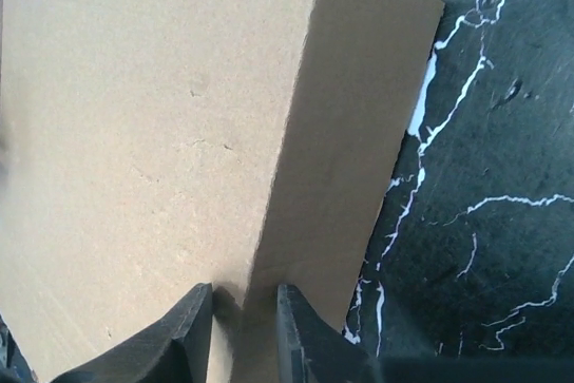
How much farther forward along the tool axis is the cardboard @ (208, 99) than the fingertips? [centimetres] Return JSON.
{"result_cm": 4.8}
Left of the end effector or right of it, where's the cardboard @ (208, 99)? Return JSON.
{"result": "left"}
